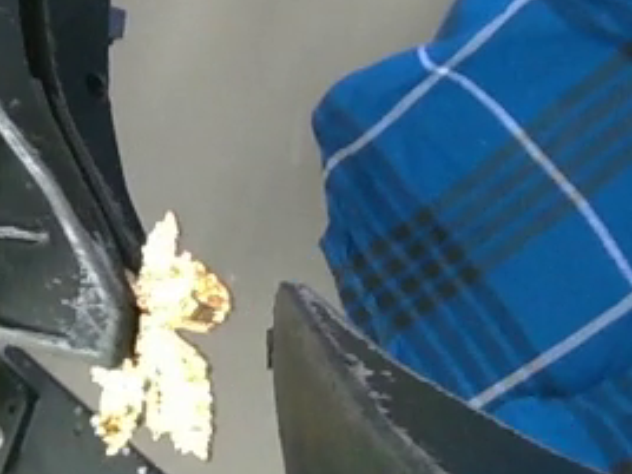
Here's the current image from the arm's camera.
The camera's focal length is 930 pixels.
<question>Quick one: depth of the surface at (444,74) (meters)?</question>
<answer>0.351m</answer>
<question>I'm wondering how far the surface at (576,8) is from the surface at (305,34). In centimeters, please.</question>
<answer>15.6cm</answer>
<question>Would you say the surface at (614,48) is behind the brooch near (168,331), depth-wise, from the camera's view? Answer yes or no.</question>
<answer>yes</answer>
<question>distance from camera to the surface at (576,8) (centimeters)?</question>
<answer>32.2cm</answer>
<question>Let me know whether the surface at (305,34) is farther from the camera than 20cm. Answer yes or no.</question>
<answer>yes</answer>
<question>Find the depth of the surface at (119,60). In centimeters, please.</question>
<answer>53.1cm</answer>
